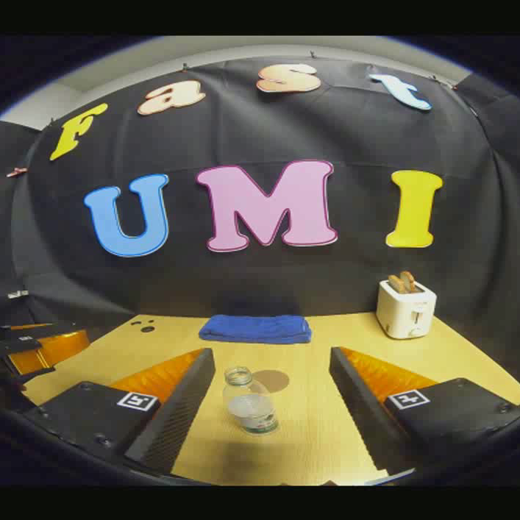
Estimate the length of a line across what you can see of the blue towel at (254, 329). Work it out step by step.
Actual span ≈ 35.5 cm
Edge pixels: (201, 329), (310, 330)
Span in the image = √((310 - 201)² + (330 - 329)²) = 109 px
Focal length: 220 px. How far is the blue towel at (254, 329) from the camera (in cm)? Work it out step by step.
Distance from the camera = focal length · actual span / span in the image = 220 · 35.5 / 109 = 71.7 cm
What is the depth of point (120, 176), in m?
0.491
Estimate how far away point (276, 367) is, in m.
0.535
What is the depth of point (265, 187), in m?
0.539
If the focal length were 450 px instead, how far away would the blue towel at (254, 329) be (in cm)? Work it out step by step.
Distance from the camera = focal length · actual span / span in the image = 450 · 35.5 / 109 = 146.6 cm
